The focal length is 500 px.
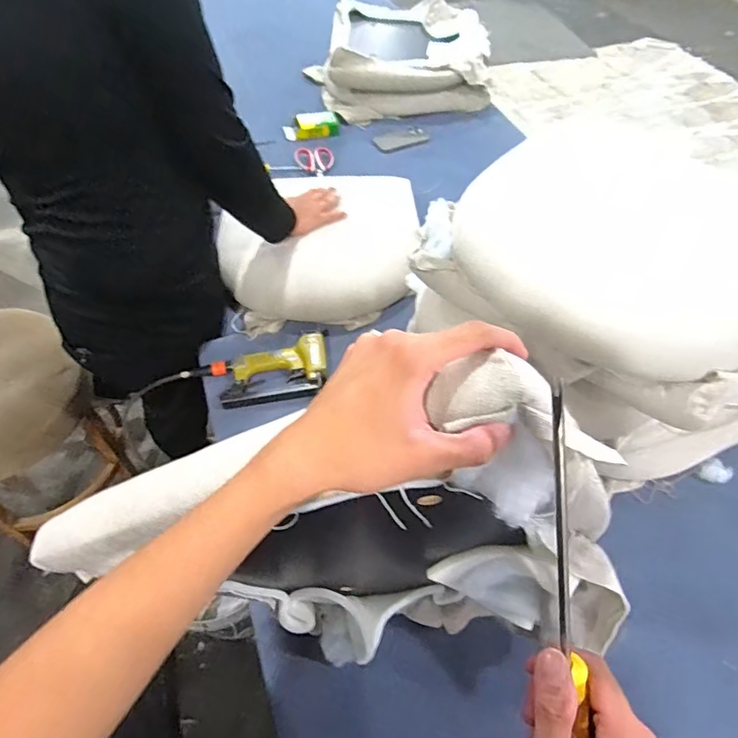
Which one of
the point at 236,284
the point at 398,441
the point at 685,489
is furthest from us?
the point at 236,284

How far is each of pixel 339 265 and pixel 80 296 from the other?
465mm

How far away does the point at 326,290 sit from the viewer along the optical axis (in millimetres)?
984

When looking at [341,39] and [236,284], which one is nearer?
[236,284]

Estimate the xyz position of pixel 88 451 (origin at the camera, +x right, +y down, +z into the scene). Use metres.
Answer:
(-0.918, 0.271, 1.647)

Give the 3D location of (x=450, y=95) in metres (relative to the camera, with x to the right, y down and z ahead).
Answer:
(0.247, -0.831, 1.529)

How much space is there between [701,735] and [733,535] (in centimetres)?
27.5

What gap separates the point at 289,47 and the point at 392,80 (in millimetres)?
525

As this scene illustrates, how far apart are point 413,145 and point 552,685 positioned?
1424 mm

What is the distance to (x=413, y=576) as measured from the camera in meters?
0.668

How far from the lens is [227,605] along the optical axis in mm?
1135

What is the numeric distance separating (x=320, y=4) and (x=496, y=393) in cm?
222.0

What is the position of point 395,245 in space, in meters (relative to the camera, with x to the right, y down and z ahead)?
(0.054, -0.253, 1.035)

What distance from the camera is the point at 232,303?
1041mm

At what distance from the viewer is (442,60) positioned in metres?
1.464

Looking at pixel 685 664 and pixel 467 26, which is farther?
pixel 467 26

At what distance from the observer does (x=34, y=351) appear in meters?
1.183

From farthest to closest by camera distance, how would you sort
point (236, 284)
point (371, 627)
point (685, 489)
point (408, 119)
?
point (408, 119), point (236, 284), point (685, 489), point (371, 627)

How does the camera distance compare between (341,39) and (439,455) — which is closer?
(439,455)

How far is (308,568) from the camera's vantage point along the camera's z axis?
647mm

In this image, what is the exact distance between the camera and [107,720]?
0.902ft

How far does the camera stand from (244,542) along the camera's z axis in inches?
10.94

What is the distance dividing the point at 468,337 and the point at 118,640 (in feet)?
0.804
